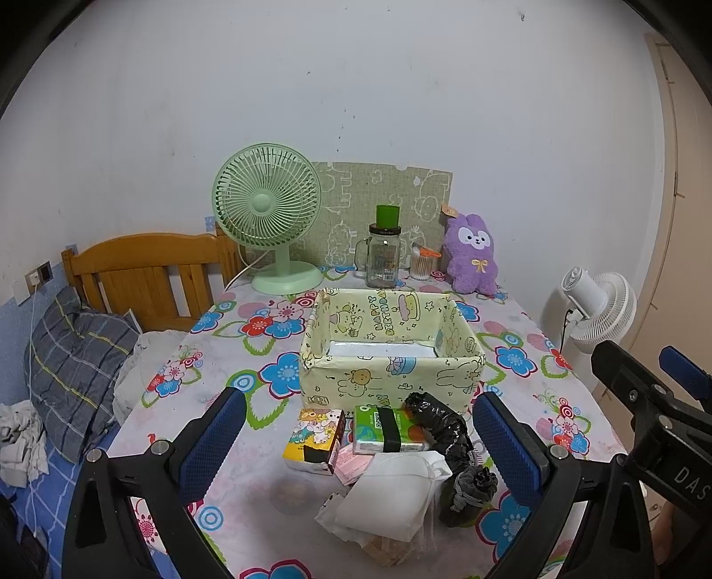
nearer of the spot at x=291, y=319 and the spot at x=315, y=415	spot at x=315, y=415
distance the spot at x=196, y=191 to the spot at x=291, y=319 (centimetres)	50.6
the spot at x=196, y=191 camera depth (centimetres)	62.6
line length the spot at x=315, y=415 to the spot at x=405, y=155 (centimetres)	62.9
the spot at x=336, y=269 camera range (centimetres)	72.9
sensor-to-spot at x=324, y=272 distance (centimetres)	70.6
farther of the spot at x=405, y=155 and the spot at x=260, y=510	spot at x=405, y=155
